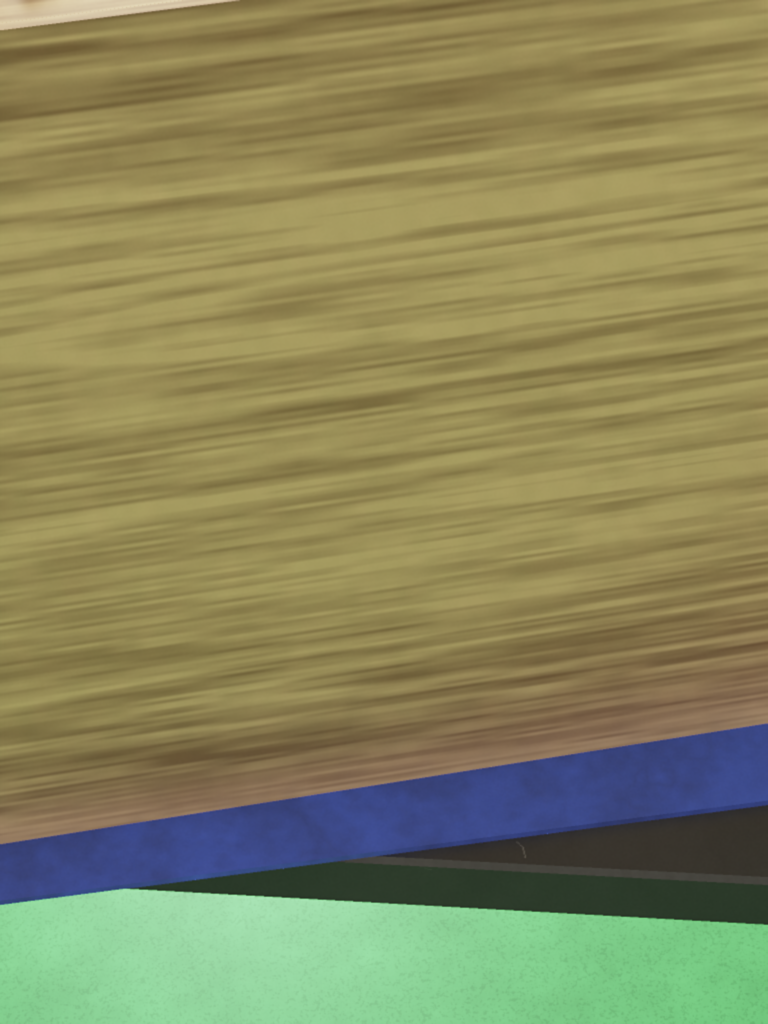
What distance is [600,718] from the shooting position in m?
0.795

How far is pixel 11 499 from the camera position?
0.679 metres

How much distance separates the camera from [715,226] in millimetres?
652

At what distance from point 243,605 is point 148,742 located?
0.241ft

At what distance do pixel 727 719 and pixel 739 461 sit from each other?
0.131 m

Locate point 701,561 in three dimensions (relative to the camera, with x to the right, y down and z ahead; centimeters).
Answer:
(11.2, 1.8, 74.8)

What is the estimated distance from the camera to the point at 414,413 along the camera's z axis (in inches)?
26.85

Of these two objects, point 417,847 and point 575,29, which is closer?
point 575,29

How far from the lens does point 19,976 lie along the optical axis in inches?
61.39

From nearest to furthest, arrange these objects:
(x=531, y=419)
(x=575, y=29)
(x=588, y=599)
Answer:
(x=575, y=29)
(x=531, y=419)
(x=588, y=599)

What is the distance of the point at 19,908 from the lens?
1.606m

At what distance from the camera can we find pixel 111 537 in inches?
27.41

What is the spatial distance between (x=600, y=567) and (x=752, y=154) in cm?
16.9

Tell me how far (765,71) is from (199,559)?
24.4cm

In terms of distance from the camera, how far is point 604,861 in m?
0.770

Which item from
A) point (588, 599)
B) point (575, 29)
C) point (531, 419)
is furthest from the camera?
point (588, 599)

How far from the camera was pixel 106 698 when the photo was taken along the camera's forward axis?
0.746m

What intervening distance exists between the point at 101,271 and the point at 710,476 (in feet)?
0.738

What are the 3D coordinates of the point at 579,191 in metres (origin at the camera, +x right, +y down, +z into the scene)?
(0.059, -0.096, 0.635)

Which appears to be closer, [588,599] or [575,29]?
[575,29]

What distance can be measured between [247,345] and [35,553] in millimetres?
106

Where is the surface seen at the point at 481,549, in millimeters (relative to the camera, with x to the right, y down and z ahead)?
(34, 13, 727)
